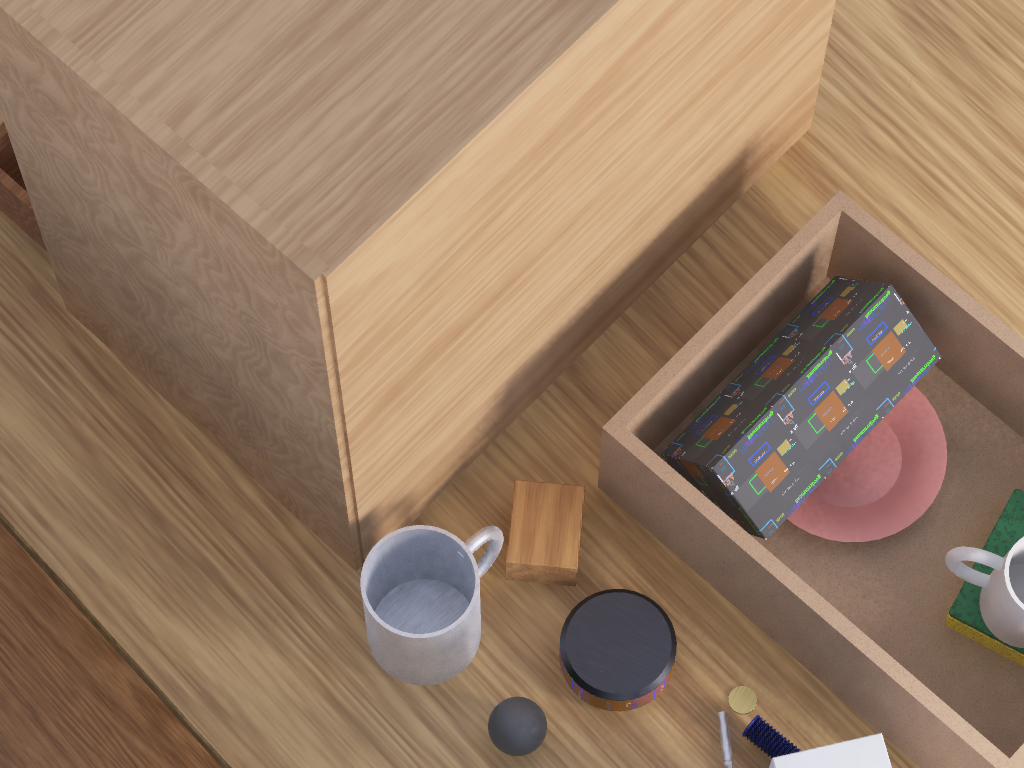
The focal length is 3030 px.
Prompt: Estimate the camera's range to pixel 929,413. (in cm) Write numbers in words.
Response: Two hundred twenty-eight centimetres

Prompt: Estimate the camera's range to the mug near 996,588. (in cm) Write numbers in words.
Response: Two hundred fifteen centimetres

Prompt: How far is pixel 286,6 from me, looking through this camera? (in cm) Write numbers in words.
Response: One hundred eighty-four centimetres

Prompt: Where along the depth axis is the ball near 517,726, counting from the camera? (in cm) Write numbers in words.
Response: Two hundred sixteen centimetres

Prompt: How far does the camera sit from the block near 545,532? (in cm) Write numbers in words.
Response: Two hundred twenty-two centimetres

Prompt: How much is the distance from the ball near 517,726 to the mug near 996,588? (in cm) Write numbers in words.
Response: Thirty-five centimetres

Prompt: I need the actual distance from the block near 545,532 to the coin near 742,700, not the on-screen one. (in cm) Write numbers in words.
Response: Nineteen centimetres

